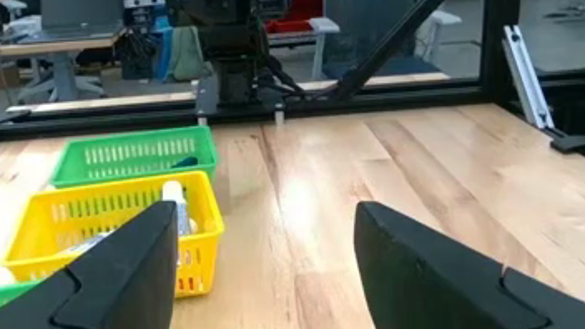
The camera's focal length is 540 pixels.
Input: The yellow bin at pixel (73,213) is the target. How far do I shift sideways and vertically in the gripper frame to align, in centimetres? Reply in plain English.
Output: The in-plane displacement from the gripper axis to the yellow bin at pixel (73,213) amounts to 13.7 centimetres to the left and 16.5 centimetres down.
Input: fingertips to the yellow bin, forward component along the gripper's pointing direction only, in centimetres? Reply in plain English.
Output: Moving straight along its axis, the tool tip reaches the level of the yellow bin after 31.4 centimetres.
